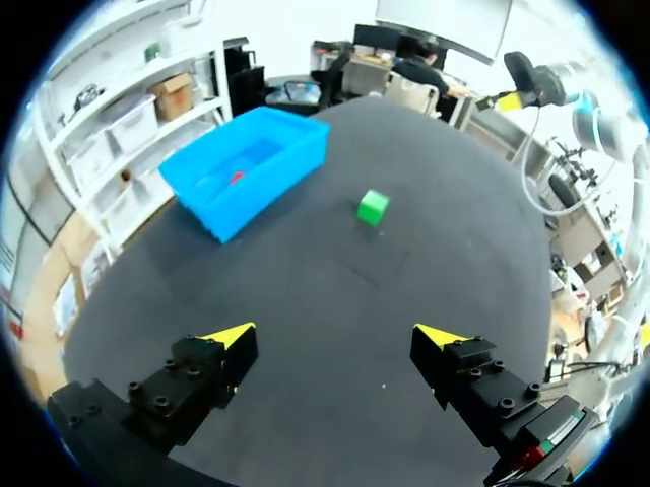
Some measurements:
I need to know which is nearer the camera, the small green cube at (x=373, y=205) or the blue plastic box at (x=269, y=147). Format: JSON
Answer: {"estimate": "small green cube"}
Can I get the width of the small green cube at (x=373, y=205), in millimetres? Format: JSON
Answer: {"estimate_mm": 32}
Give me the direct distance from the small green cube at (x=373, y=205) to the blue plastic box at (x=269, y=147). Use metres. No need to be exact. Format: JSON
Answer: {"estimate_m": 0.24}
